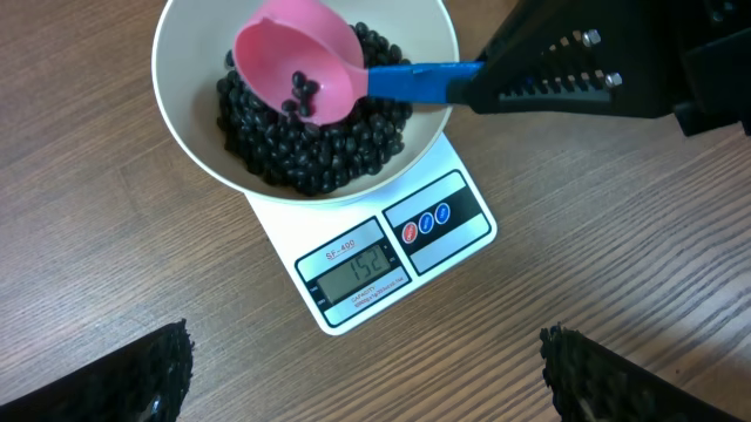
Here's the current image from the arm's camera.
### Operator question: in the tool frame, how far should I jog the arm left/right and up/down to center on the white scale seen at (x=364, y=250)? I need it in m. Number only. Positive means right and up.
(-0.008, -0.074)

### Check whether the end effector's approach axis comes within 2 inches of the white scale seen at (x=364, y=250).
No.

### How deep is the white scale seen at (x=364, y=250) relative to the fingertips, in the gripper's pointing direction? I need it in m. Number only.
0.165

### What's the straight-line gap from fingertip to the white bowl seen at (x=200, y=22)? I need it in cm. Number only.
22.5

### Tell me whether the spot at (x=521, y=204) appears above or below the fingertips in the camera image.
Above.

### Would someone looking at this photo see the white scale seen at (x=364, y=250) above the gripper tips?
Yes.

